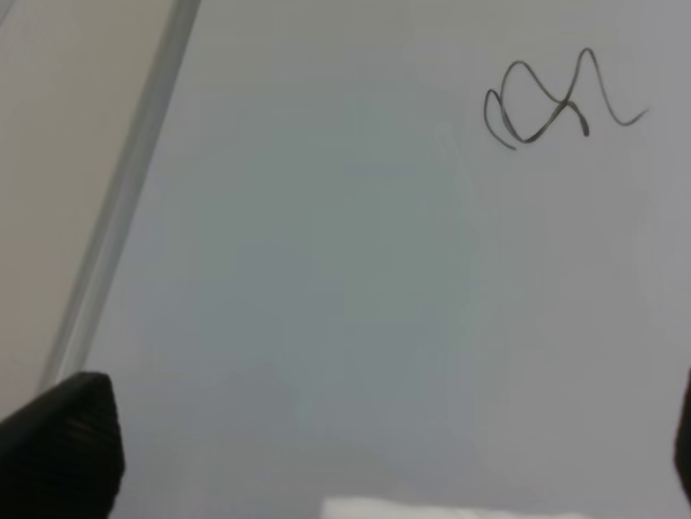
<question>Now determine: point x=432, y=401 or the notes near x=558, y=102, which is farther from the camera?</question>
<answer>notes near x=558, y=102</answer>
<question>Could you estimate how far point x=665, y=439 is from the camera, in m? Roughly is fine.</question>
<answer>0.32</answer>
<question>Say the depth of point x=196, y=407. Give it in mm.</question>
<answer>327</answer>
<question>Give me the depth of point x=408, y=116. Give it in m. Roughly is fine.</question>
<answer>0.42</answer>
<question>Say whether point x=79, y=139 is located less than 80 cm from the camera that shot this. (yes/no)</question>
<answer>yes</answer>
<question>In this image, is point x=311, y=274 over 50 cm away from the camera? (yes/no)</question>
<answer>no</answer>
